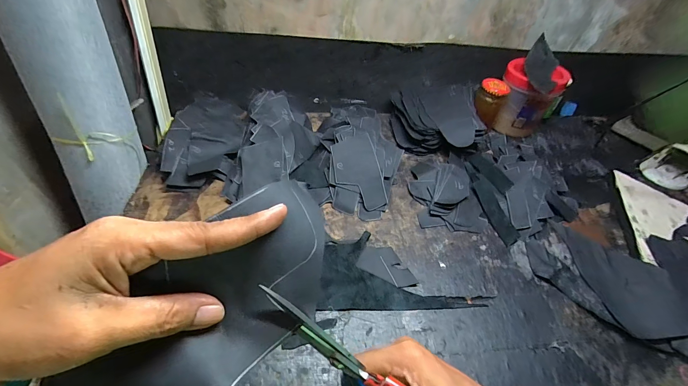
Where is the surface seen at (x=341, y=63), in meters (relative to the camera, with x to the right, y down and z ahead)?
(-0.005, -0.300, 0.706)

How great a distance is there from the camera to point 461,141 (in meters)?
0.602

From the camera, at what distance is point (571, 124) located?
767mm

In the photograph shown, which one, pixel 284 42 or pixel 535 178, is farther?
pixel 284 42

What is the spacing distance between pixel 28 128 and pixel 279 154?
1.446ft

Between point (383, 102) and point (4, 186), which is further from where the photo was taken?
point (383, 102)

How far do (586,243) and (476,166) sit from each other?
224mm

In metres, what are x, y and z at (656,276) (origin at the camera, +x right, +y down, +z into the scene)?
(0.458, 0.123, 0.446)

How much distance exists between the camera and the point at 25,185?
1.752ft

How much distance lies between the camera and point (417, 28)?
0.662 meters

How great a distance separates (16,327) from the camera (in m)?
0.120

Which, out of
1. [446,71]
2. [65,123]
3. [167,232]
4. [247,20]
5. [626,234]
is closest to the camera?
[167,232]

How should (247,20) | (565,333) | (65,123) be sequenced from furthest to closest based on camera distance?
(247,20) → (65,123) → (565,333)

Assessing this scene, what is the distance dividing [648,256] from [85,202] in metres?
0.944

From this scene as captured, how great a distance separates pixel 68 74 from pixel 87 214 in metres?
0.254

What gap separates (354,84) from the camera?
734 millimetres

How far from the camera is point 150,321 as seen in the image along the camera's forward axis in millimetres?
144

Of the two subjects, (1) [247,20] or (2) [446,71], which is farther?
(2) [446,71]

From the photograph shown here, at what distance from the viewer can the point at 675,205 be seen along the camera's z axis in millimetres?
557

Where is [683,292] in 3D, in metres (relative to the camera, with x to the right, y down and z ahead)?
(0.471, 0.139, 0.423)

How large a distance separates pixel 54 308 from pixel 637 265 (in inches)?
26.50

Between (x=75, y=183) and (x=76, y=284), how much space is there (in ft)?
1.735

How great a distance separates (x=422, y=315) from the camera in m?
0.412
